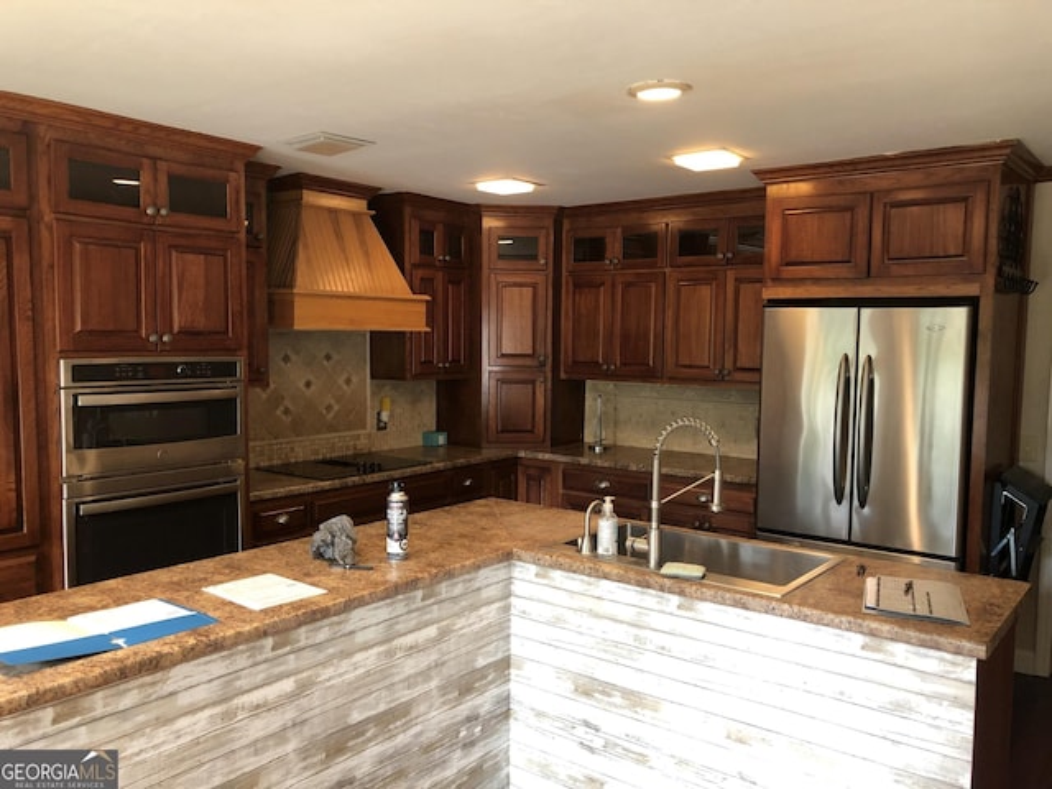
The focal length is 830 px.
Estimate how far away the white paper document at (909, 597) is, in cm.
227.1
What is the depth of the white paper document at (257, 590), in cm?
225.4
